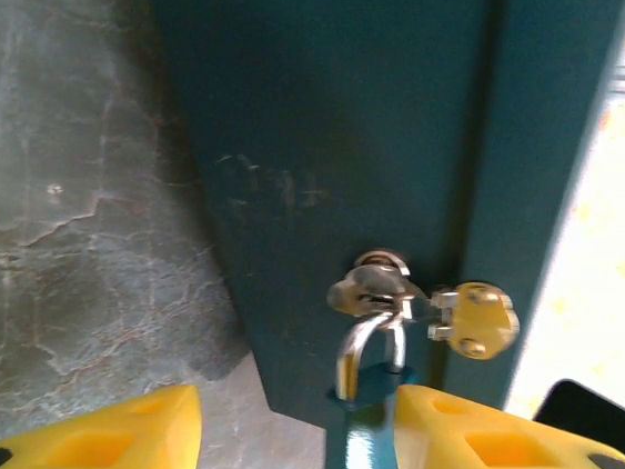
Relative to the camera, the metal hasp at (376, 286) sits at a depth of 9.6 cm.
The segment joining the blue-teal padlock at (363, 449) and the metal hasp at (376, 286) has a length of 3.6 cm.
The estimated depth of the blue-teal padlock at (363, 449) from the camera is 9.4 cm.
Taking point (439, 312) as the reference, point (544, 331) is farther away by 52.5 cm.
In camera coordinates, the dark-blue tin at (363, 121) has a depth of 8.3 cm.
From the look of it, point (143, 25) is 9.5 cm from the camera.
Seen from the camera, point (119, 39) lies at a depth of 9.0 cm.
